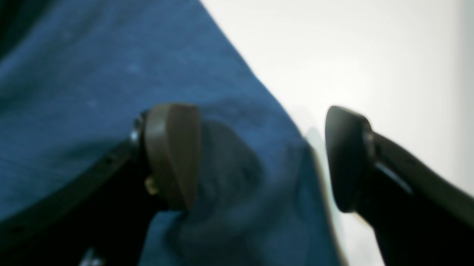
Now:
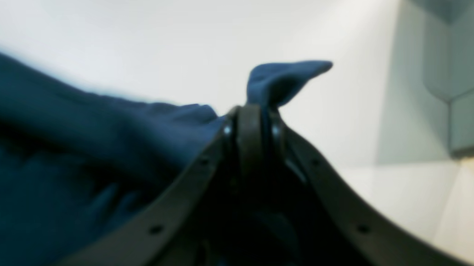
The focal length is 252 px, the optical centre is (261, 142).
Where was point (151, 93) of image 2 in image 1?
out of view
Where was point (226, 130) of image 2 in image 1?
on the gripper
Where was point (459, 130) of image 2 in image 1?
out of view
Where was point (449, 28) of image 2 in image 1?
out of view
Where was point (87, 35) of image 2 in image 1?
out of view
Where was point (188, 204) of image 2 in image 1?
on the gripper
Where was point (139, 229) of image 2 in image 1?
on the gripper
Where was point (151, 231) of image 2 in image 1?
on the gripper
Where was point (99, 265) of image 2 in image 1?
on the gripper
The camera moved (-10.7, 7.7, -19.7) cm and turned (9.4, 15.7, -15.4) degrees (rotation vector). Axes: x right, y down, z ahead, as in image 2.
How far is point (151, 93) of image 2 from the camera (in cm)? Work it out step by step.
Match in image 1: out of view, so can't triangulate
Depth by eye ≈ 23.4 cm
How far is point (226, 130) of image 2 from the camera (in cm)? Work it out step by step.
Match in image 1: it moves with the camera, so can't triangulate
Depth by eye ≈ 9.8 cm
